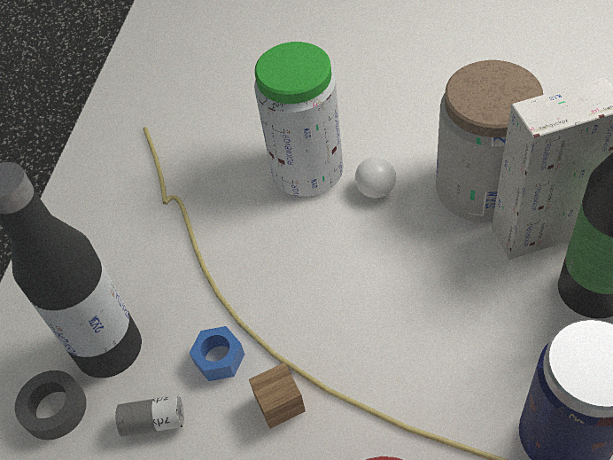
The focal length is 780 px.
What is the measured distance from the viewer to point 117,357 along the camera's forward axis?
65.7 centimetres

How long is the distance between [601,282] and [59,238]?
415mm

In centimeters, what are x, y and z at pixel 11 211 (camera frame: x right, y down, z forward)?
(-19.2, -1.2, 51.0)

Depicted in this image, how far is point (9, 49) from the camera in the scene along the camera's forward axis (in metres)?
1.92

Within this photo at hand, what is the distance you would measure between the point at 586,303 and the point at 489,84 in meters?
0.20

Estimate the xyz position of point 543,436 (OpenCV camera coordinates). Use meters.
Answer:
(0.167, 0.145, 0.548)

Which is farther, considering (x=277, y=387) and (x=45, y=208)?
(x=277, y=387)

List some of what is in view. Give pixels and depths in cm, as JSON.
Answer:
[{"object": "battery", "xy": [150, 416], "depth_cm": 62.2}, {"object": "nut", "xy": [213, 341], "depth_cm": 67.3}, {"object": "jar", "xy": [583, 398], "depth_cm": 48.8}]

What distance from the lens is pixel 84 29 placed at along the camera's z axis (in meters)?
1.94

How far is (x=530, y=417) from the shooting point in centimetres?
55.8

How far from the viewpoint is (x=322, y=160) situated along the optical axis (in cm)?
72.9

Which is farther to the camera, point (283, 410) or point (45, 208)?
point (283, 410)

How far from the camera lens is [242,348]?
0.66 meters

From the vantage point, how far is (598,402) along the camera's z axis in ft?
1.59

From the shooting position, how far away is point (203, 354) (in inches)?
26.27

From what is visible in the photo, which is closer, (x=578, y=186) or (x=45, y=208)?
(x=45, y=208)

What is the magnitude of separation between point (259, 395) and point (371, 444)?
9.7 cm

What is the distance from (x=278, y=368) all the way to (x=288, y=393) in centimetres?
2.3
